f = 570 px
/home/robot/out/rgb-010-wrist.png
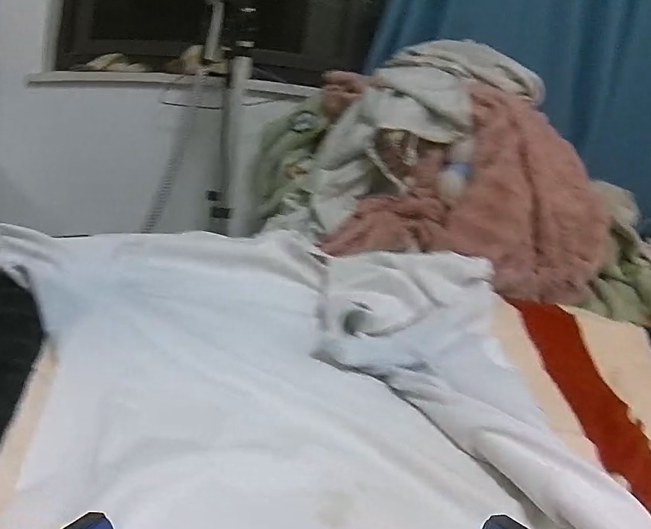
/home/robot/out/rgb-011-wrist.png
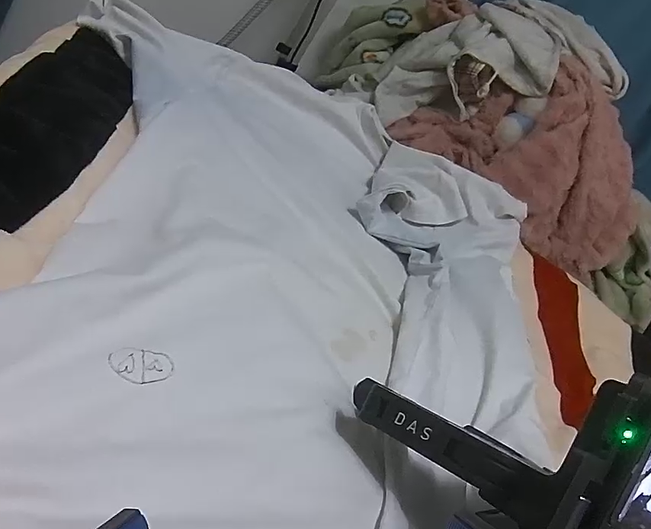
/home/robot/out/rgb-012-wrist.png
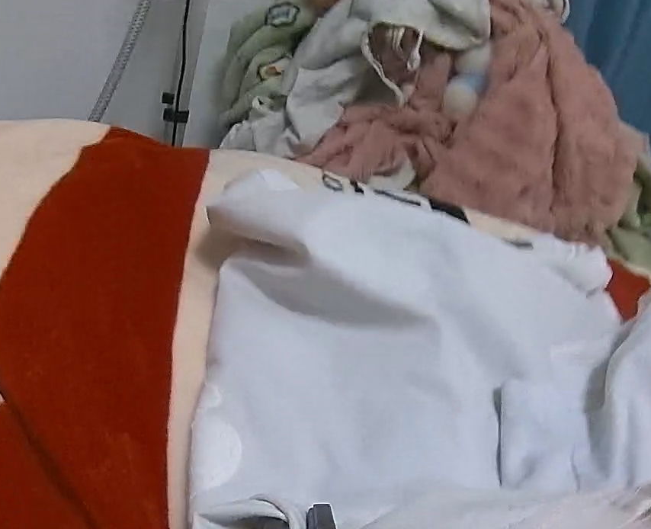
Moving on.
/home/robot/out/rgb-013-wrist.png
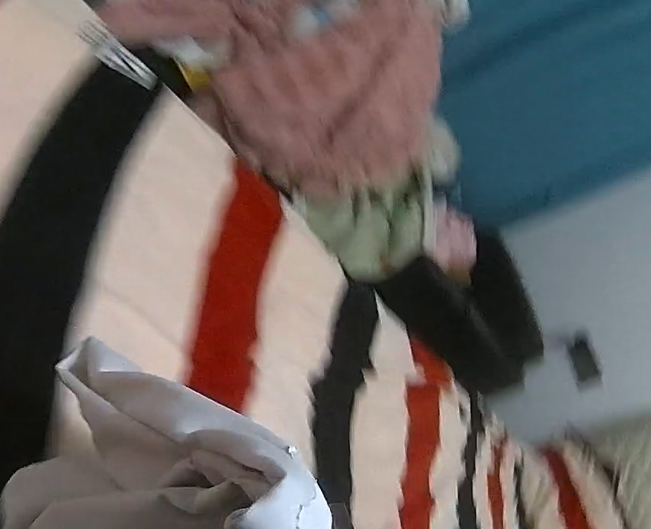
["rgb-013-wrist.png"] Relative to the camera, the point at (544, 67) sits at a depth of 167.3cm.
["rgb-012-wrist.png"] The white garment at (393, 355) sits 21.3cm from the camera.
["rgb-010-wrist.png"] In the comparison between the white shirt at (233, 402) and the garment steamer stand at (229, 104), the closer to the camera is the white shirt.
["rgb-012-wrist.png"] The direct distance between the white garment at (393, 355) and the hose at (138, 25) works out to 109.4cm.
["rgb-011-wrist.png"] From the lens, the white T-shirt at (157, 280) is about 29.1cm away.
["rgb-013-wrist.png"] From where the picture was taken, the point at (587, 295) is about 181.8cm away.
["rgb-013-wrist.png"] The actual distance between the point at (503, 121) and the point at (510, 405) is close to 94.4cm.
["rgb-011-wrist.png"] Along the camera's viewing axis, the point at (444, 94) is 124.3cm out.
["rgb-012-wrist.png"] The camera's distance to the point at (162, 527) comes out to 14.7cm.
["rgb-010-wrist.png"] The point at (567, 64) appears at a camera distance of 164.5cm.
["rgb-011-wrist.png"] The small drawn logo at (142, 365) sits 24.5cm from the camera.
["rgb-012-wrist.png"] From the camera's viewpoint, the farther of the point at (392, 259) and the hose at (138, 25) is the hose at (138, 25).
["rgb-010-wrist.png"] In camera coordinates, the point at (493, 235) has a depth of 112.9cm.
